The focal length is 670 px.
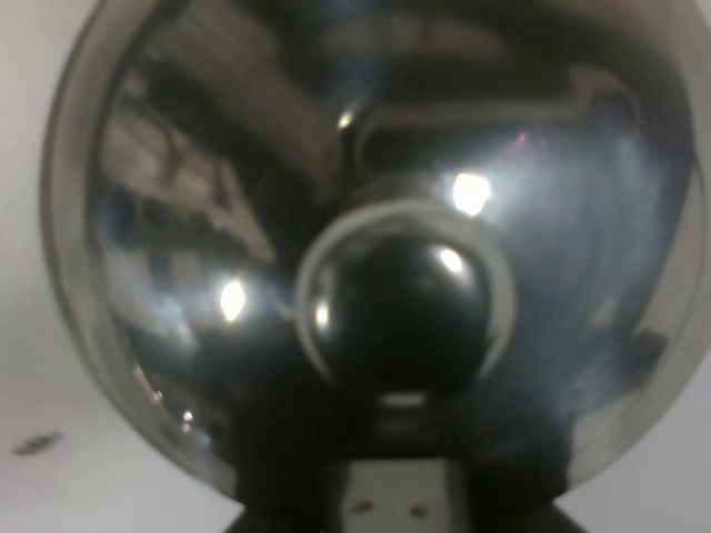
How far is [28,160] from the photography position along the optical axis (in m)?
0.161

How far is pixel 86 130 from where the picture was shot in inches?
6.08

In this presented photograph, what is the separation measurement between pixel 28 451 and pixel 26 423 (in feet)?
0.048

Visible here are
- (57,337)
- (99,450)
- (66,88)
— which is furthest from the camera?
(99,450)

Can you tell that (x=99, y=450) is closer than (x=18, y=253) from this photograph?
No

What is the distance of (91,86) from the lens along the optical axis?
15.2 cm

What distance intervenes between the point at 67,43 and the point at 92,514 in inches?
7.71

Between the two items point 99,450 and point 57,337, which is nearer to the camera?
point 57,337

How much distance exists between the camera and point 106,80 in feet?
0.498

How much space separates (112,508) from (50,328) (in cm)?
11.1

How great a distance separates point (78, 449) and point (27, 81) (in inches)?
5.52

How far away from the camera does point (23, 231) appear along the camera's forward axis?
17.3 cm

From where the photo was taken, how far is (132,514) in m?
0.286

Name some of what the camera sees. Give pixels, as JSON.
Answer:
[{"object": "lid", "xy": [356, 245]}]

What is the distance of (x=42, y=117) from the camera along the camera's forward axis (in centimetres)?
15.6

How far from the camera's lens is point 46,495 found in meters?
0.246

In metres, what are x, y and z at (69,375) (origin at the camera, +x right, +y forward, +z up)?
(-0.090, 0.214, -0.033)

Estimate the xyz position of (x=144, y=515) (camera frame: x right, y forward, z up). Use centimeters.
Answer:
(-9.0, 29.2, -10.6)
